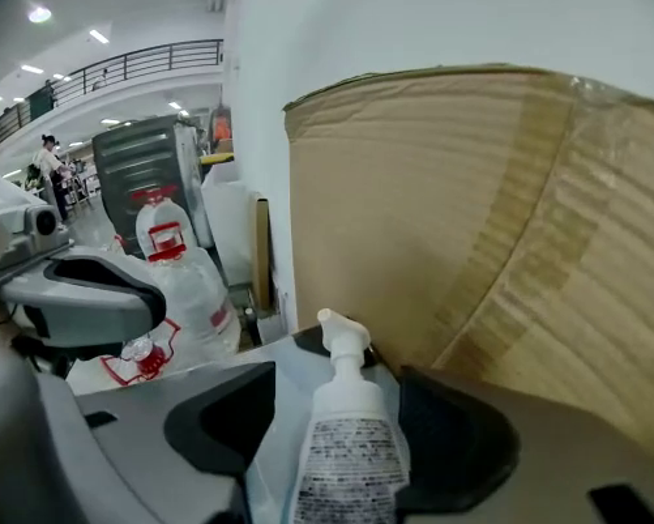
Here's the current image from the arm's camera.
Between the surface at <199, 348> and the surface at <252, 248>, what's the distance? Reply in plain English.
Taking depth into account, the surface at <199, 348> and the surface at <252, 248> are 432 millimetres apart.
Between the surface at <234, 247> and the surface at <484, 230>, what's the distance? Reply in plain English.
Taking depth into account, the surface at <234, 247> and the surface at <484, 230> are 978 millimetres apart.
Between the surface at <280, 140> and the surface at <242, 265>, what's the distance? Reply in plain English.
Taking depth into account, the surface at <280, 140> and the surface at <242, 265> are 706 millimetres apart.
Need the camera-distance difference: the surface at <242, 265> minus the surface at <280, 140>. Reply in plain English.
Relative to the surface at <280, 140>, the surface at <242, 265> is further back by 563 millimetres.
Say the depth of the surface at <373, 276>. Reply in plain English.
In camera coordinates, the surface at <373, 276> has a depth of 145 millimetres.
